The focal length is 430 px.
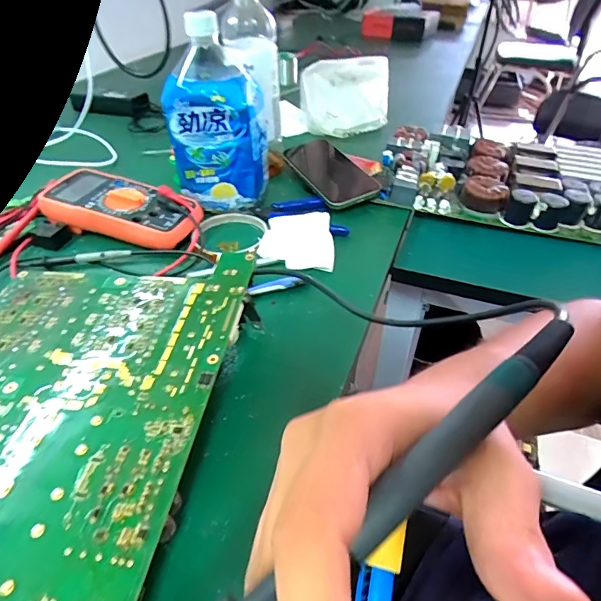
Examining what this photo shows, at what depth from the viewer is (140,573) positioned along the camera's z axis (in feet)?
0.651

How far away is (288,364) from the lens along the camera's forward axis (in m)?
0.357

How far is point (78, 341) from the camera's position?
0.978ft

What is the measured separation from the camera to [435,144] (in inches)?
23.64

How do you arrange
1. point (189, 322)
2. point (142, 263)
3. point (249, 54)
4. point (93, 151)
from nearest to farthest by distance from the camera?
point (189, 322), point (142, 263), point (249, 54), point (93, 151)

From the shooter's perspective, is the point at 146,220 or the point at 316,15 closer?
the point at 146,220

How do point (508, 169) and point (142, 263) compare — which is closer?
point (142, 263)

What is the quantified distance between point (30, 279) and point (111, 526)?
9.01 inches

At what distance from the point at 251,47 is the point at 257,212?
19.2 centimetres

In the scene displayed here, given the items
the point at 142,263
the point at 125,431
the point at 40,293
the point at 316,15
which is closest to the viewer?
the point at 125,431

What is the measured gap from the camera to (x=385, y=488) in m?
0.136

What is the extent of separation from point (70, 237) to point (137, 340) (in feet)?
0.892

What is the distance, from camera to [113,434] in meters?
0.247

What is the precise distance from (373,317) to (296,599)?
0.774ft

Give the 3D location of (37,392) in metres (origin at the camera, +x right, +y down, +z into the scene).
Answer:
(-0.165, 0.058, 0.272)

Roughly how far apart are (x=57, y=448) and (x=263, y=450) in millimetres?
125

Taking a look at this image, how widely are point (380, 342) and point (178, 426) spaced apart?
38.7 cm

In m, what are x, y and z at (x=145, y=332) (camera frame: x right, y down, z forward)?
(-0.107, 0.022, 0.299)

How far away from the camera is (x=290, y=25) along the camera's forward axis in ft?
5.379

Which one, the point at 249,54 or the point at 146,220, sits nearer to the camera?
the point at 146,220

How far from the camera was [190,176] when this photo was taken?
49.8cm

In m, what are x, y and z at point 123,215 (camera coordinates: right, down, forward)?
(-0.188, -0.090, 0.460)

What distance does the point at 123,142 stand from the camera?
0.699 meters
